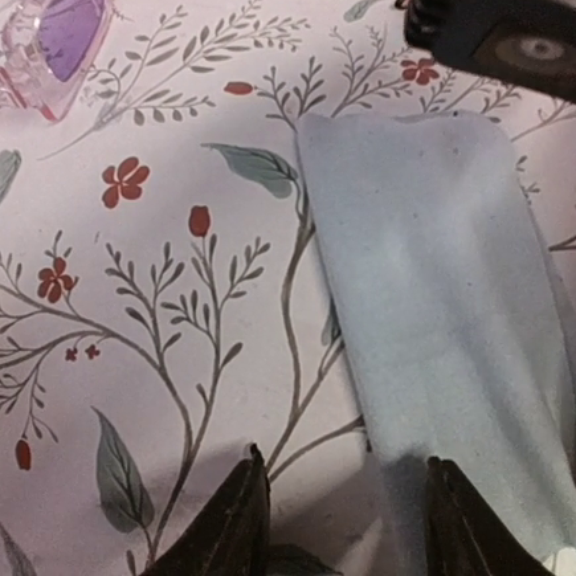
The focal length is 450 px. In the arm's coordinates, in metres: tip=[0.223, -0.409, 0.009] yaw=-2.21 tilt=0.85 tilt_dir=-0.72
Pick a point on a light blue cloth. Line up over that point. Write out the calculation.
Light blue cloth: pixel (472, 364)
Spot straight below the gripper: (345, 478)
Error right in the picture ~ 0.033 m
Error up in the picture ~ 0.027 m
Picture right, in the arm's axes = (cos(yaw), sin(yaw)) = (cos(-2.21), sin(-2.21)) = (-0.597, -0.803)
Picture up, in the arm's axes = (-sin(yaw), cos(yaw)) = (0.803, -0.597)
Move = error right * picture right + error up * picture up = 0.033 * (-0.597, -0.803) + 0.027 * (0.803, -0.597) = (0.002, -0.043) m
New position = tip + move = (0.223, -0.409) + (0.002, -0.043) = (0.225, -0.452) m
Length of the move = sqrt(0.002**2 + (-0.043)**2) = 0.043 m
Lined up already (within 0.02 m)? 0.043 >= 0.02, so no
